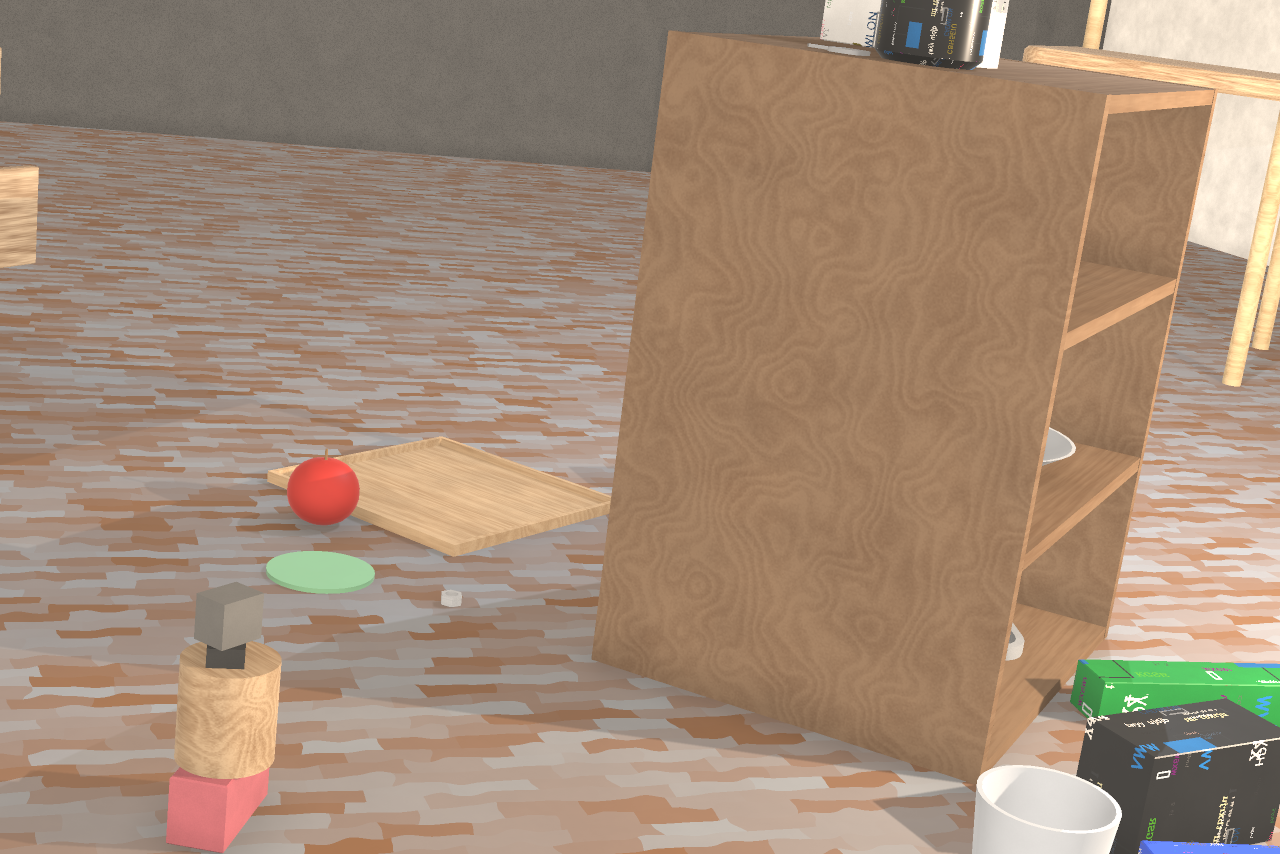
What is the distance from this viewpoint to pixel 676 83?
4.120 feet

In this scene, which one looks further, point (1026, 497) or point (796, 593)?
point (796, 593)

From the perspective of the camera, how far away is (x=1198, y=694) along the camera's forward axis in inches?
54.34

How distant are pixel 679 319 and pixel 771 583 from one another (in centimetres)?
20.3

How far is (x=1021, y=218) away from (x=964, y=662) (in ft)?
1.013

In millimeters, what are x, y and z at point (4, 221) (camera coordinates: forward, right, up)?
(1856, -664, 215)

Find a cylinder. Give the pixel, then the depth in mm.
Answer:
(227, 713), 1016 mm

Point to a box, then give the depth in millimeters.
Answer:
[1186,773], 1148 millimeters

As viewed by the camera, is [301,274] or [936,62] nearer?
[936,62]

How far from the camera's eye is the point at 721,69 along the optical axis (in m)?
1.238

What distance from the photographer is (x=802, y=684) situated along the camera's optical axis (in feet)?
4.241

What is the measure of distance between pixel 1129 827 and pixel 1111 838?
206mm

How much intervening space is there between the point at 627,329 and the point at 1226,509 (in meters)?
0.913

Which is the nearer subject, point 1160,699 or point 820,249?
point 820,249

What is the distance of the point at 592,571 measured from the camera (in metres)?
1.568

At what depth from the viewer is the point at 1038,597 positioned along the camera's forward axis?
62.12 inches

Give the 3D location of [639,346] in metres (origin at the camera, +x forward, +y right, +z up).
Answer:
(1.307, 0.000, 0.059)

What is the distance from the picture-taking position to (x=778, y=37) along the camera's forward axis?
1.380 m

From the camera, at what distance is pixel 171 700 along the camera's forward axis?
3.990ft
